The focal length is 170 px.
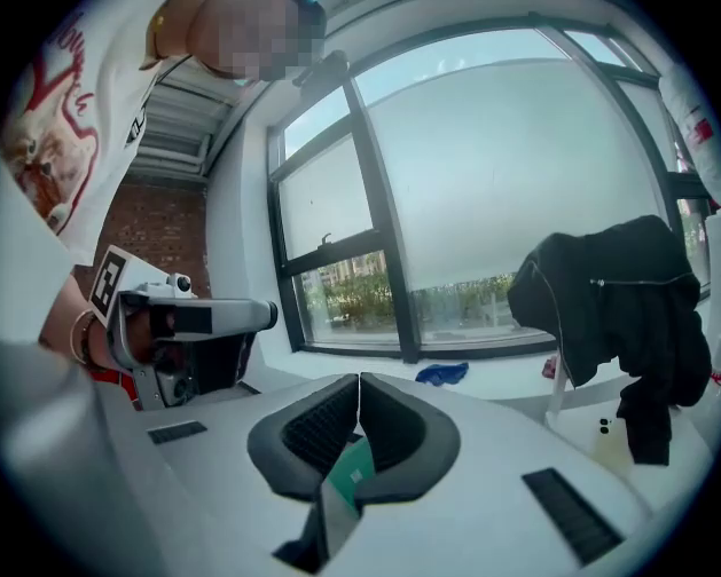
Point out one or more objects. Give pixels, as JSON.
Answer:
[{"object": "green dustpan", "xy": [352, 469]}]

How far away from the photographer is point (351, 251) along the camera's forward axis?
3.247 feet

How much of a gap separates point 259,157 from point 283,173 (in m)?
0.402

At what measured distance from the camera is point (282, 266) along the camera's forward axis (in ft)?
4.221

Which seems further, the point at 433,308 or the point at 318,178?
the point at 318,178

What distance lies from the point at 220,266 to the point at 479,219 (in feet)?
6.517

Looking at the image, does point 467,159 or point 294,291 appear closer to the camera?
point 467,159

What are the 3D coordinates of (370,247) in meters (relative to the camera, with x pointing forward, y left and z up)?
(0.927, -0.056, 0.222)

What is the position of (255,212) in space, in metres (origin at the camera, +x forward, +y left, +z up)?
(1.206, 0.852, 0.615)

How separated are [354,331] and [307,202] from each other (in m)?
0.968

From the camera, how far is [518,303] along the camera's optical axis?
15.04 inches

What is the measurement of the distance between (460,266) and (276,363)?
131.5 cm

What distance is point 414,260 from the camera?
86.6cm

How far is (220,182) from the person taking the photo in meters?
1.329

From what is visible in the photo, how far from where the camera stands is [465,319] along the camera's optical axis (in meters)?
0.772

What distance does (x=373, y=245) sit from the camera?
916 millimetres

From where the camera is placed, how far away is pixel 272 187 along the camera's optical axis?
1.275 metres
